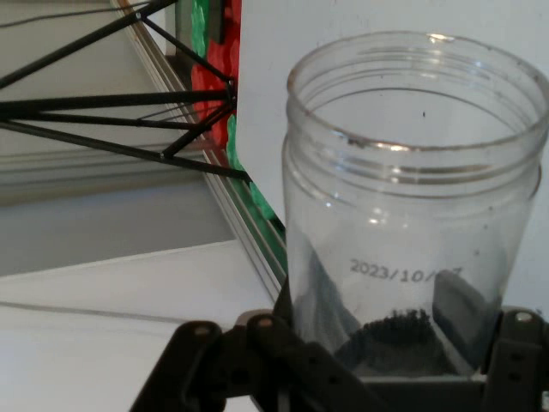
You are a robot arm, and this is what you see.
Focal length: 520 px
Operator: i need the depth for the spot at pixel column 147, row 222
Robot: 1.07 metres or so.
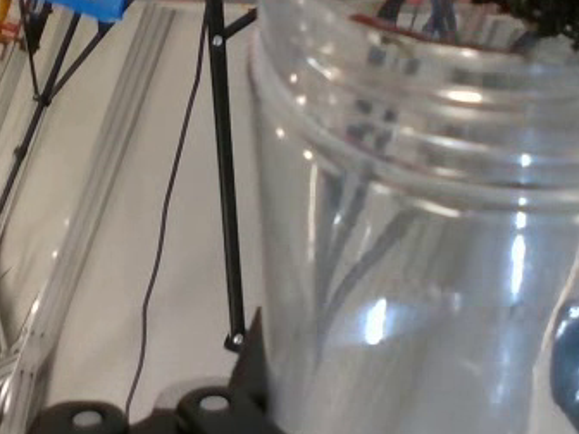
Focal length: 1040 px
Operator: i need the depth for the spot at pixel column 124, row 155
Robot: 3.18 metres or so.
